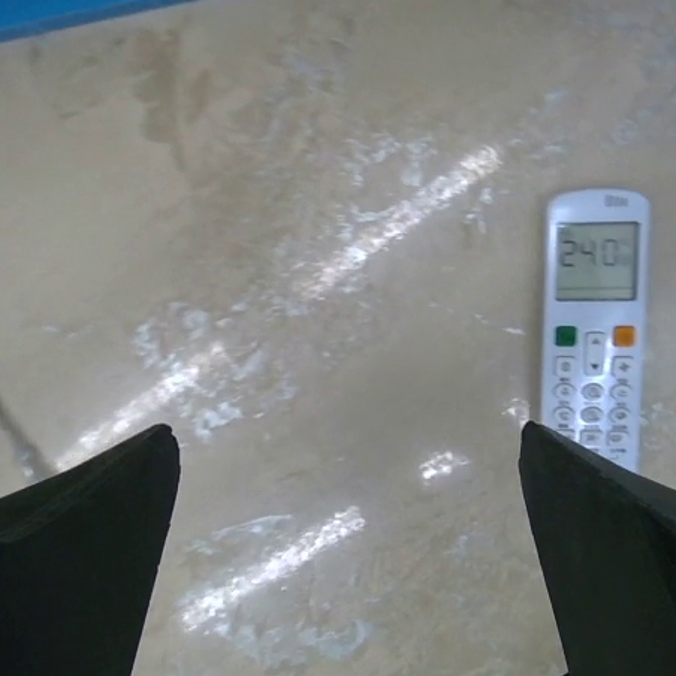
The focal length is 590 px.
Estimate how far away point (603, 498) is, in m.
0.099
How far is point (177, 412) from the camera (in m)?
0.331
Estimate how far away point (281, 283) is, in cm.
31.5
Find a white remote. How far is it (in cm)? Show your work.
Pixel: (598, 228)
Edge pixels: (543, 327), (644, 330)
Size in the image = √((644 − 543)² + (330 − 327)²) = 101 px
True size ≈ 4.6 cm
Distance from the camera = focal length × true size ÷ size in the image = 590 × 4.6 ÷ 101 = 26.9 cm
